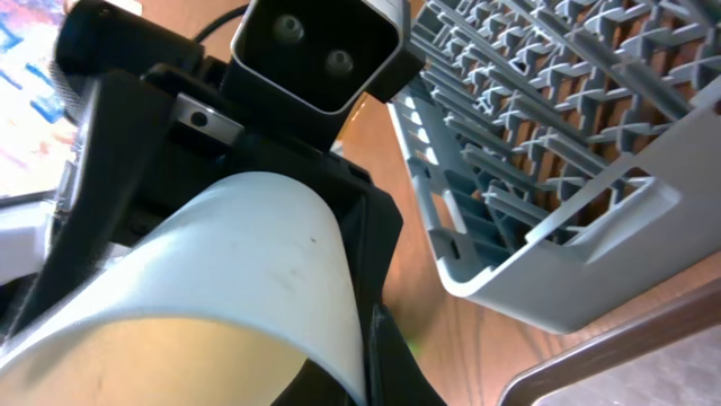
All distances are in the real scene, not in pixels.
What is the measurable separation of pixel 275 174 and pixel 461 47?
17.99 inches

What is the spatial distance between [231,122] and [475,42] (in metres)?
0.350

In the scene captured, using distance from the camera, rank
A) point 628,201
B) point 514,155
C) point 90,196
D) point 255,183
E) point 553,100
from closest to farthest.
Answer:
1. point 90,196
2. point 255,183
3. point 628,201
4. point 553,100
5. point 514,155

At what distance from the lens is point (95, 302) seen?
61 mm

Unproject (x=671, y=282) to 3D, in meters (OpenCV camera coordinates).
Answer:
(0.193, 0.050, 0.222)

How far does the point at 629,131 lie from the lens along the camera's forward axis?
25.7 centimetres

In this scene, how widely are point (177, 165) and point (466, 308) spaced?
1.003 feet

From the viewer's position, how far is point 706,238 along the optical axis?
201 mm

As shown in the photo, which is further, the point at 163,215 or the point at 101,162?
the point at 163,215

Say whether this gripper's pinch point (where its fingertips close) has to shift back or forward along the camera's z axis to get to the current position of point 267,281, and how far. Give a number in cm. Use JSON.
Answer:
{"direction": "back", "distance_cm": 2.5}

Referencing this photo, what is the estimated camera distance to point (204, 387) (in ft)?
0.355

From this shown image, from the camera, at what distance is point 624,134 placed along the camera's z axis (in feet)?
0.844

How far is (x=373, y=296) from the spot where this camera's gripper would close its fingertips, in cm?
3.1

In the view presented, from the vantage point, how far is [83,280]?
0.089m

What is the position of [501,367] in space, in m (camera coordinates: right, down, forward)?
(0.120, 0.138, 0.302)

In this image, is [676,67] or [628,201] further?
[676,67]

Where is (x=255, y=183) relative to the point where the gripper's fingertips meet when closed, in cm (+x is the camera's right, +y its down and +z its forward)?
(-3.2, -4.1, 2.1)

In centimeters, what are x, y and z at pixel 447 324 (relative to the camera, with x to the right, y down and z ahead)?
(9.3, 12.5, 37.3)

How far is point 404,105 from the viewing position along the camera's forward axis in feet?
1.501

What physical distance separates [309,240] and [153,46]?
154mm

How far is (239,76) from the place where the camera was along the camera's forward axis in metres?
0.131

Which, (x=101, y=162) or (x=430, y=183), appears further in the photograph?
(x=430, y=183)

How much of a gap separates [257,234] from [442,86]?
37.8 centimetres

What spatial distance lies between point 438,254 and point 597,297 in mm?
105

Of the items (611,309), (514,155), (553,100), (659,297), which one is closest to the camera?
(659,297)

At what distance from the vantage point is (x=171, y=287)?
0.062 m

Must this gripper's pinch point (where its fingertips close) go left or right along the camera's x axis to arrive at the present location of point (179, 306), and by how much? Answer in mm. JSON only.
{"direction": "left", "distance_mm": 28}
